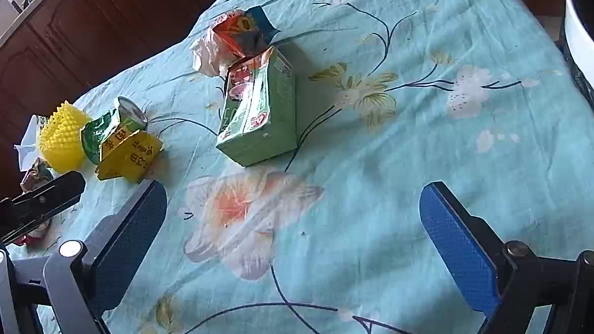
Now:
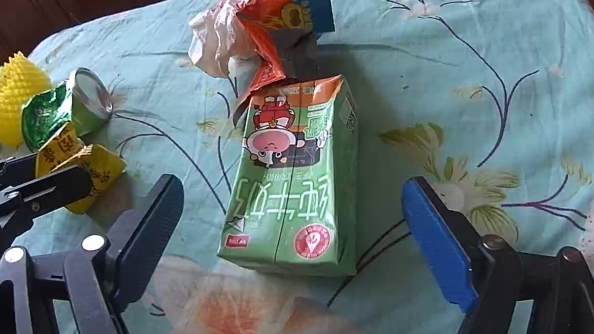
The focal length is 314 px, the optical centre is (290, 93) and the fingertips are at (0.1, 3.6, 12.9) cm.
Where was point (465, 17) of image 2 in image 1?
out of view
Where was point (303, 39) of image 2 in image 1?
[257, 38]
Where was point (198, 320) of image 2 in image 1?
[213, 208]
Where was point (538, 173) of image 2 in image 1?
[412, 68]
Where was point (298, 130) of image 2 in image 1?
[254, 79]
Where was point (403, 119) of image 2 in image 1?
[323, 66]
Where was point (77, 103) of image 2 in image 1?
[123, 115]
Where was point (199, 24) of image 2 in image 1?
[195, 46]
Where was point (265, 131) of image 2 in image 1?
[237, 86]
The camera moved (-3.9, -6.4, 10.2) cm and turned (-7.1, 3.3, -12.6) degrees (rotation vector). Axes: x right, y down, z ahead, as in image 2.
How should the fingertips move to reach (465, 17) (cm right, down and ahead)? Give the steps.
In image 1: out of view, so can't triangulate
Estimated depth ~ 19.2 cm
Right of the camera ~ 12.3 cm
Down from the camera ~ -5.4 cm
From the fingertips = (right, down, depth) - fingertips = (12.3, -5.4, 19.2) - (0.1, 3.6, 12.9) = (12.2, -9.0, 6.3) cm
Would the fingertips close on that exact spot? no
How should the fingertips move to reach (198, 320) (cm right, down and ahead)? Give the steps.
In image 1: (213, 208)
Lens distortion: too large to triangulate
Estimated depth ~ 11.3 cm
Right of the camera ~ -4.3 cm
Down from the camera ~ 10.5 cm
From the fingertips = (right, down, depth) - fingertips = (-4.3, 10.5, 11.3) - (0.1, 3.6, 12.9) = (-4.4, 6.9, -1.6) cm
Would the fingertips close on that exact spot? no
